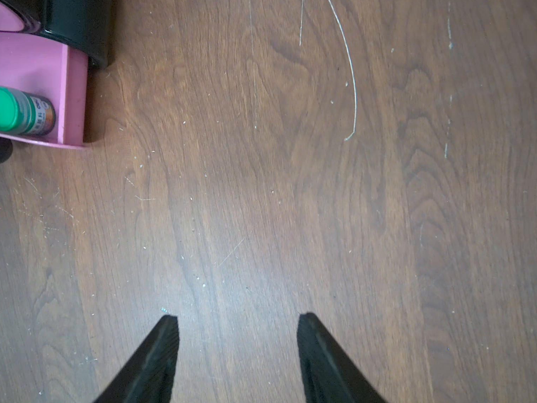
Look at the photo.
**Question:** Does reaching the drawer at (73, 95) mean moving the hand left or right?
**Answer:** left

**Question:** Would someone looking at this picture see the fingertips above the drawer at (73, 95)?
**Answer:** no

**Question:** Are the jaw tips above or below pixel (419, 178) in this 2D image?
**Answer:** below

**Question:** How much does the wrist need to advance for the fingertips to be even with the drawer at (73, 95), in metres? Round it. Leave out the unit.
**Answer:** 0.15

